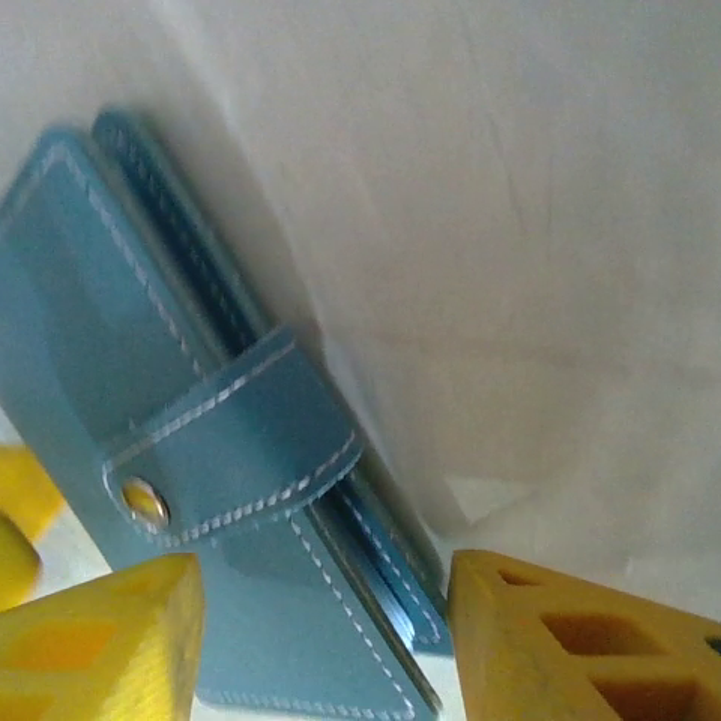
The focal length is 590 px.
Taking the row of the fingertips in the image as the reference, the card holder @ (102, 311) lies above it.
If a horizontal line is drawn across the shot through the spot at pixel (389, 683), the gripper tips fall above it.
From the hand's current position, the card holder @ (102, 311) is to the left.
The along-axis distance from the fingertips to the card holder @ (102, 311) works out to 1 centimeter.
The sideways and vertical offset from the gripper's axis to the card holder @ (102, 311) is 32 mm left and 42 mm up.
